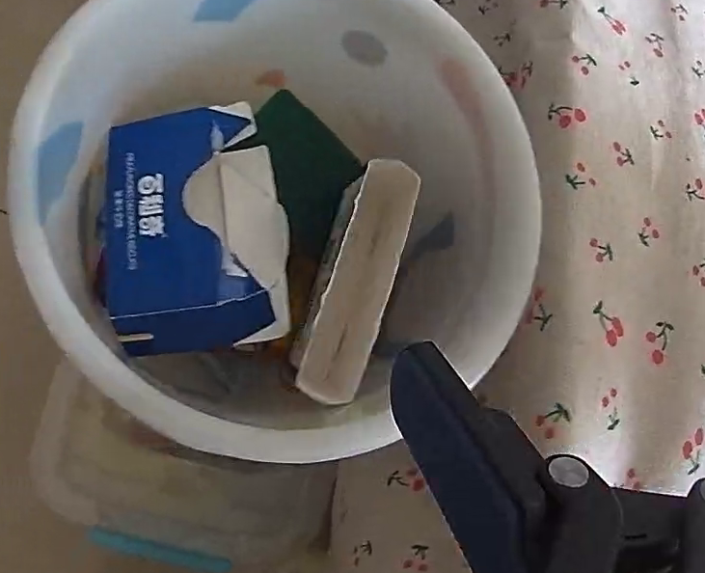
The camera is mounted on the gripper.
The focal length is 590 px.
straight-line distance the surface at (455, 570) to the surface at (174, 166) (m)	0.197
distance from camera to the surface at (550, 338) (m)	0.205
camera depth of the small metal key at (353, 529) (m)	No small metal key in this image.
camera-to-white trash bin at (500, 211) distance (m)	0.222
